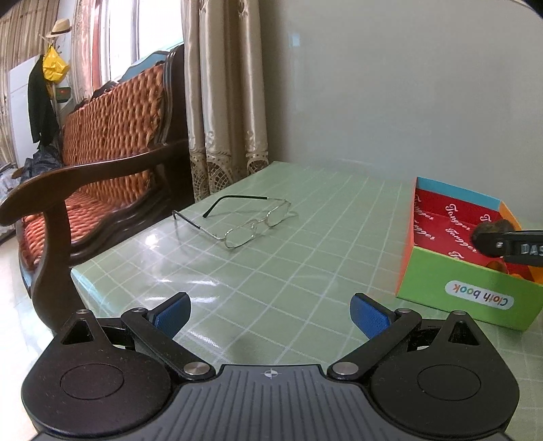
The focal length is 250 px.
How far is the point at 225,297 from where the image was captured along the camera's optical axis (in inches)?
8.81

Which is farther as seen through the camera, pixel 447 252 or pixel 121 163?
pixel 121 163

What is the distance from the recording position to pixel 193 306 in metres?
0.213

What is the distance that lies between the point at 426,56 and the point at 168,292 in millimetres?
632

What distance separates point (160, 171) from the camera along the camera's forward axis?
26.84 inches

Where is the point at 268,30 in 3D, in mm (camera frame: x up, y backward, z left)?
(551, -523, 8)

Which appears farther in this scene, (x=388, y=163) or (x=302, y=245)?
(x=388, y=163)

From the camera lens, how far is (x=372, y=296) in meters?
0.218

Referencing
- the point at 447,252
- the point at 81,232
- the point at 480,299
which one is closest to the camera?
the point at 480,299

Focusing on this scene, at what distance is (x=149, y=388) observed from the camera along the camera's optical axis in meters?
0.049

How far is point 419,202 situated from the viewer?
1.201 ft

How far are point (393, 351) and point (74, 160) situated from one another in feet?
5.736

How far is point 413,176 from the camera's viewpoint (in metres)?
0.508

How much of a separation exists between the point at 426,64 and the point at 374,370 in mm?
595

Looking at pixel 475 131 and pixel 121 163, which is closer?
pixel 475 131

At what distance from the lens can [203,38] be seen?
18.16 inches

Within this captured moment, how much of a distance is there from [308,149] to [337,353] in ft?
1.838

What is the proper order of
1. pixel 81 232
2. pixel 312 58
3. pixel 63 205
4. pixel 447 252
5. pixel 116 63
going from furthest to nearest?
pixel 116 63 > pixel 81 232 > pixel 312 58 > pixel 63 205 > pixel 447 252

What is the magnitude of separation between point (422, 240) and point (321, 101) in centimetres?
43.3

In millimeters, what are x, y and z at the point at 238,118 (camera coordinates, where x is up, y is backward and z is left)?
(303, -614, 85)

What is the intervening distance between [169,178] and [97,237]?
26.8cm

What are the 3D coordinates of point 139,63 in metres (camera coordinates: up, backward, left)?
(0.681, -0.740, 0.524)

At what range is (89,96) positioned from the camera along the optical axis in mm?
1152
